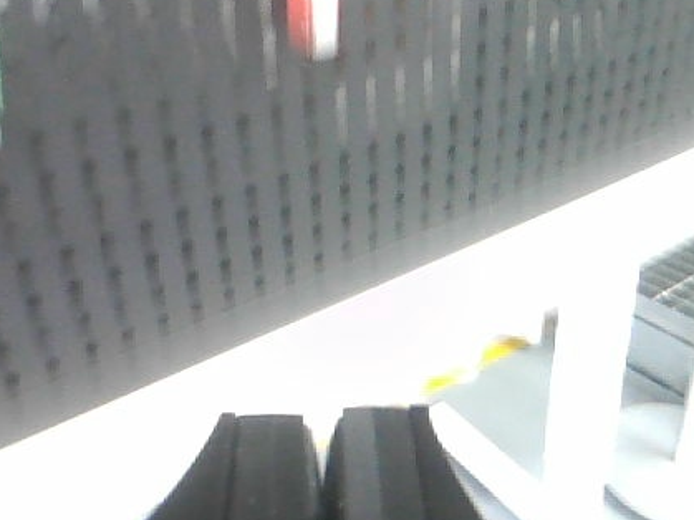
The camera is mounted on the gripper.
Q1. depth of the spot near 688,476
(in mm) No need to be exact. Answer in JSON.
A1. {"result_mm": 1358}

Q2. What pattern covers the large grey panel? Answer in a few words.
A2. rows of small dark holes

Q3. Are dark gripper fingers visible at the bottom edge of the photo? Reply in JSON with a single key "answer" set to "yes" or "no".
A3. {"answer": "yes"}

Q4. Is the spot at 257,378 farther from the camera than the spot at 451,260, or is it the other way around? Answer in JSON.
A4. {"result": "spot at 451,260"}

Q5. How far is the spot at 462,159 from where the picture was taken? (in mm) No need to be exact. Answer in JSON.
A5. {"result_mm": 406}

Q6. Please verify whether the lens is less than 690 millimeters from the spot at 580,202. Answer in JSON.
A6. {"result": true}

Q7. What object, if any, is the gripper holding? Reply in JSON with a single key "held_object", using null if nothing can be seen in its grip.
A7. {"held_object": null}

